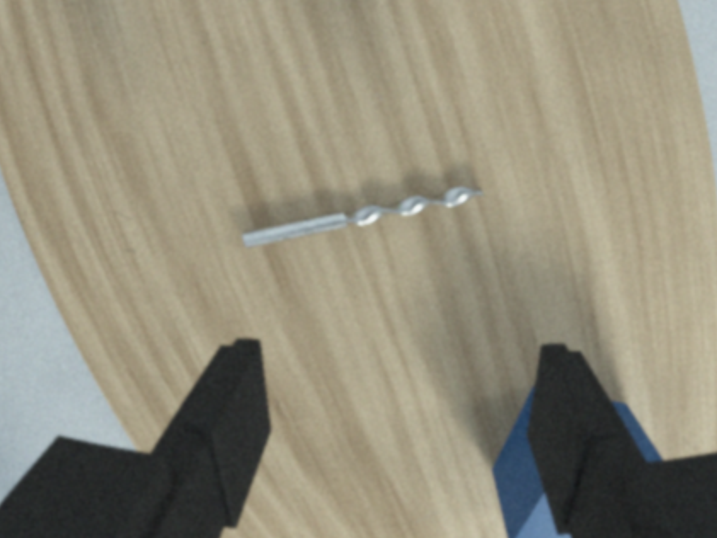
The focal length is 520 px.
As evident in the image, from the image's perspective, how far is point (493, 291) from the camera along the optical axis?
0.15 meters

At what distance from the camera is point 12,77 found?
134 millimetres

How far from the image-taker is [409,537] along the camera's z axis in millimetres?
184

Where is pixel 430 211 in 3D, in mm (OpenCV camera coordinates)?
(20, -16, 140)

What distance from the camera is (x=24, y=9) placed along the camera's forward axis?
0.414ft

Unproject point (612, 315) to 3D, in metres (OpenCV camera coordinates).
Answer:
(0.078, 0.015, 0.147)

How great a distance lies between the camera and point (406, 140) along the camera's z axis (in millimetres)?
134

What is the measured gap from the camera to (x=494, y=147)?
133mm

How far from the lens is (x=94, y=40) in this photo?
129mm

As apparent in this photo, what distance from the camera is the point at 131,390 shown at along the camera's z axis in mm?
169

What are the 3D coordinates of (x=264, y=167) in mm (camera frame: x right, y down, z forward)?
(-26, -28, 139)

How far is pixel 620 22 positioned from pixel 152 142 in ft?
0.45

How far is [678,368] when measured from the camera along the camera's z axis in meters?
0.15

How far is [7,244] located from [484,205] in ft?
0.53

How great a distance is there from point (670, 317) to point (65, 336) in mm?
206
